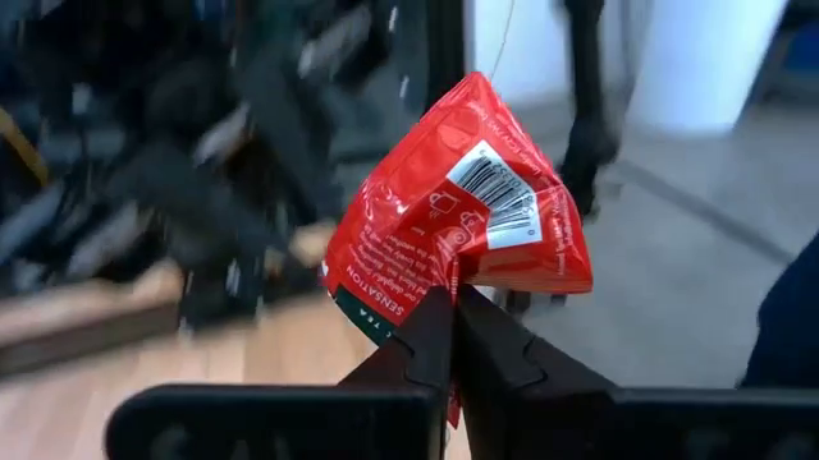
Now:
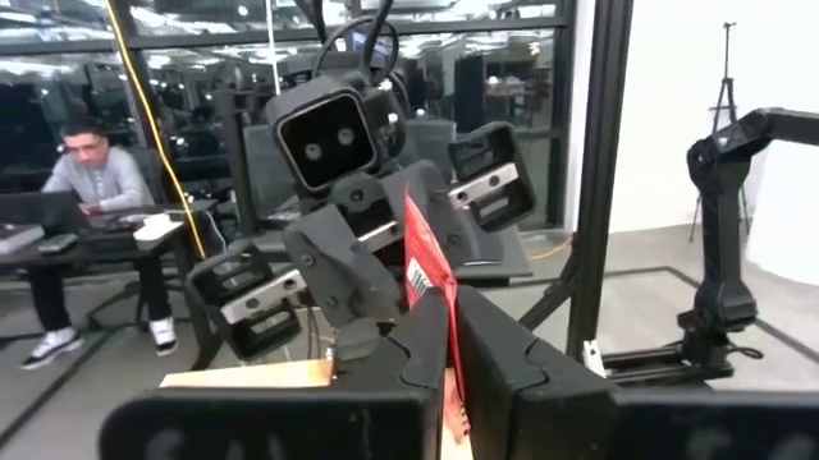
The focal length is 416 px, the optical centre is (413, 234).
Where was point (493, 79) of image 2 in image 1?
out of view
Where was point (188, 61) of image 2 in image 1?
out of view
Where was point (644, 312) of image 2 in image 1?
hidden
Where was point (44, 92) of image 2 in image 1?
out of view
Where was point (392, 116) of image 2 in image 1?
moved
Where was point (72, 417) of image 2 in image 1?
out of view
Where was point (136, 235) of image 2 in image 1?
out of view
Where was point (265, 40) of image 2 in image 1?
out of view
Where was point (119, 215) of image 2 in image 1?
out of view
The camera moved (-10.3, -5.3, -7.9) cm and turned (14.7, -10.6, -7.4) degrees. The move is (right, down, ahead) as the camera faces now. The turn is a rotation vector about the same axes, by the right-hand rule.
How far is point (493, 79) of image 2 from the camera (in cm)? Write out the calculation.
In image 1: out of view, so can't triangulate
Depth by eye: about 321.7 cm
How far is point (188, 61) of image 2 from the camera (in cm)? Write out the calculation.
In image 1: out of view, so can't triangulate
Depth by eye: about 299.5 cm
